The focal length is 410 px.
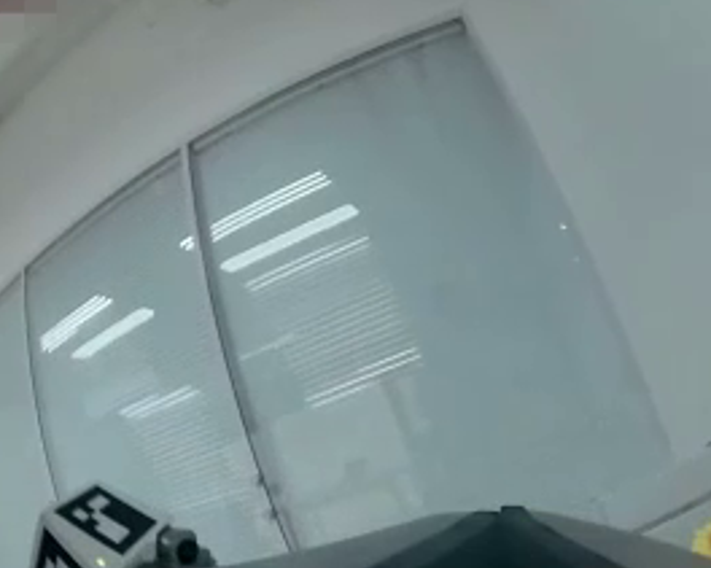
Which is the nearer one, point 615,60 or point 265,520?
point 615,60

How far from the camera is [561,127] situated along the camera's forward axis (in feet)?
3.344

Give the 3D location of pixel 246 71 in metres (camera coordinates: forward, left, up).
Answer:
(1.490, 0.434, 0.771)

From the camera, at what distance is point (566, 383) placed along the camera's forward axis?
0.901 meters

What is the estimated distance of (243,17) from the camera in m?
1.583

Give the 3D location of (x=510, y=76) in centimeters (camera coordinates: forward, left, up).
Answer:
(111.0, -43.2, 64.4)

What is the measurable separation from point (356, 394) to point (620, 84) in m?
1.084

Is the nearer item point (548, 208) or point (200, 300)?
point (548, 208)

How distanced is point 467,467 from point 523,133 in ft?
3.113

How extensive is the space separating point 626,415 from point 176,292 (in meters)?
1.407

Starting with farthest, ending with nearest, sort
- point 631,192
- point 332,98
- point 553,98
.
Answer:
point 332,98 > point 553,98 > point 631,192

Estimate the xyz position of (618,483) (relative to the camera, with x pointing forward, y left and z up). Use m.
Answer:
(0.800, -0.623, -0.511)

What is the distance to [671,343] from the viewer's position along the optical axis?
0.784 meters

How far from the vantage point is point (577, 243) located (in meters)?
0.958

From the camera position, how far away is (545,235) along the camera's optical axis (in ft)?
3.267

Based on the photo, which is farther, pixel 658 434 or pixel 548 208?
pixel 548 208

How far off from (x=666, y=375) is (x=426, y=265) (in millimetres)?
696

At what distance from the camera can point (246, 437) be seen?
3.936ft

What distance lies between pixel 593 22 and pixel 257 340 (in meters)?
1.301

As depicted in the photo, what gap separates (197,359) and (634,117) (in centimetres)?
143.3

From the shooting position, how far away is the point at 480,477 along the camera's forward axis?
3.079ft

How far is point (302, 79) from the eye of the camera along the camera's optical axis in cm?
138.0

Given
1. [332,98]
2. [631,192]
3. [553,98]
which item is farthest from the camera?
[332,98]
